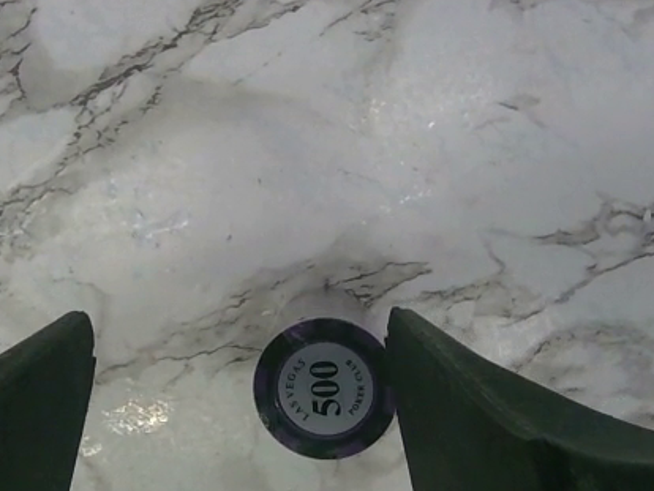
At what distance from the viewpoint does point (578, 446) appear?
2.83 inches

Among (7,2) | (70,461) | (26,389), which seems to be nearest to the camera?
(26,389)

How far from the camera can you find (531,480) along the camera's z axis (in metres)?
0.07

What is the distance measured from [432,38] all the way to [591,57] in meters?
0.06

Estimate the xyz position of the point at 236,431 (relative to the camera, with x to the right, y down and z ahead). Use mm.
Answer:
(-36, 73, 239)

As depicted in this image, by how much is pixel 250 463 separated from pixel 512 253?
12.8cm

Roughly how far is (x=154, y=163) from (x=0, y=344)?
0.318ft

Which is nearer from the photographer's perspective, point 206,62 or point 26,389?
point 26,389

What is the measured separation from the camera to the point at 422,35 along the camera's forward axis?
0.747 feet

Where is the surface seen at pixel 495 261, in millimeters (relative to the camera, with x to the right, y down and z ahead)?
(61, 6, 234)

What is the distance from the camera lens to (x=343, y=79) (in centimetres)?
22.9

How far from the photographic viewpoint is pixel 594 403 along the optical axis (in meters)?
0.24

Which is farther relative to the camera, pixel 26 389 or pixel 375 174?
pixel 375 174

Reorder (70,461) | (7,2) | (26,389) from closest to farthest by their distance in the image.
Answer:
(26,389) → (70,461) → (7,2)

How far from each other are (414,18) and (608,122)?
0.258 ft

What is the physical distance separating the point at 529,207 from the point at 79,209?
0.554 ft

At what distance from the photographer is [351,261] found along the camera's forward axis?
9.21 inches

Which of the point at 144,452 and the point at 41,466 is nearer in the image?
the point at 41,466

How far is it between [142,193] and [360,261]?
0.285ft

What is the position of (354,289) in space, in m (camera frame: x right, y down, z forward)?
(0.010, 0.017, 0.235)

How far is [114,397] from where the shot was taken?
238mm

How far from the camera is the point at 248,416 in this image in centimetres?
23.9

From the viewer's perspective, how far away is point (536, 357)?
0.776 ft
